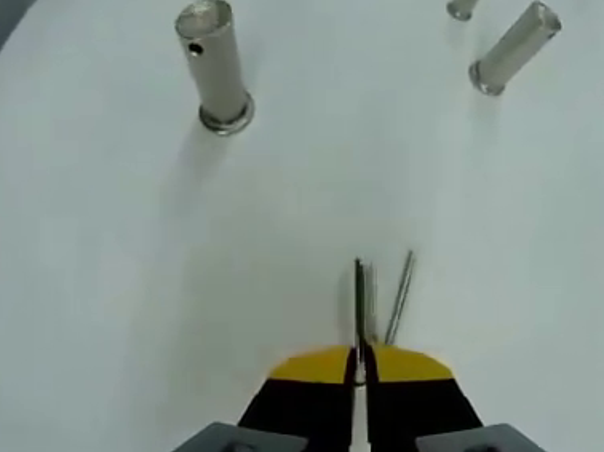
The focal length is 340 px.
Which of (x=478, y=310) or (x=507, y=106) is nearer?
(x=478, y=310)

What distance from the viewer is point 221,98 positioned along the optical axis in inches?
5.05

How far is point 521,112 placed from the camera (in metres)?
0.168

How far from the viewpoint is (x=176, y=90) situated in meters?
0.156

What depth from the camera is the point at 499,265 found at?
0.150 meters

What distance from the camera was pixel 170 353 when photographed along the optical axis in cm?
13.5

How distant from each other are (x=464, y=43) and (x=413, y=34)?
3.6cm

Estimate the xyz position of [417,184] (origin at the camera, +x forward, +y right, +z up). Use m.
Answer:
(0.155, 0.055, 0.020)

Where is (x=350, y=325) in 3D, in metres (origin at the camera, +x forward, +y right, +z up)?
(0.142, 0.020, -0.043)

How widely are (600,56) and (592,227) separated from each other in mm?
186

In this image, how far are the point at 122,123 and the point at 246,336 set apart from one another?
0.120 meters

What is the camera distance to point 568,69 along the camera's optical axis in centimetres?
18.1

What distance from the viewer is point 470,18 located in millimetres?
176

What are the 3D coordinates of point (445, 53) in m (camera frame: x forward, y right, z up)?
(0.172, 0.084, 0.104)

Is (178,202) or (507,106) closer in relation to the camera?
(178,202)

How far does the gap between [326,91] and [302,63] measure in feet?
0.072

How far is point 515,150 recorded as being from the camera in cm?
16.3

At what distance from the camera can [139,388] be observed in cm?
13.0

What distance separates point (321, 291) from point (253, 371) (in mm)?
47

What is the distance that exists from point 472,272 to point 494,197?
0.043m
